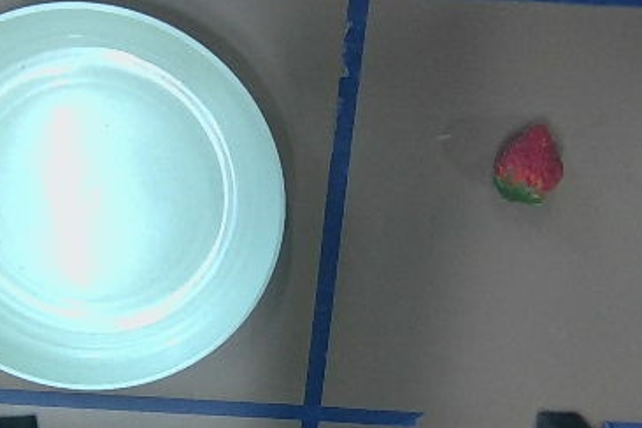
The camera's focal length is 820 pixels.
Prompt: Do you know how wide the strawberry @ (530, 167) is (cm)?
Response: approx. 3.5 centimetres

